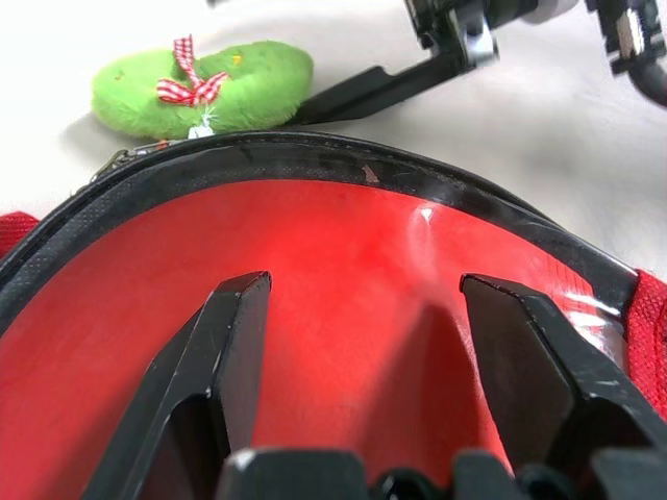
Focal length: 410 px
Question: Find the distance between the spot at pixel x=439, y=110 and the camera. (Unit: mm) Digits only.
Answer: 186

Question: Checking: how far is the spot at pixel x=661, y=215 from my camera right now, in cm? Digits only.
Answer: 16.5

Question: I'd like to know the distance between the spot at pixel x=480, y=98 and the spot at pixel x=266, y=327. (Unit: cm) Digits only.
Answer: 15.7

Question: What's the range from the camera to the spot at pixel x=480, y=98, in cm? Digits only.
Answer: 19.6

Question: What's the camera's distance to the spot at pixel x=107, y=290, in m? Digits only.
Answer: 0.111

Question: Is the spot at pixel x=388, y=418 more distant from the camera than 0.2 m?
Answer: no

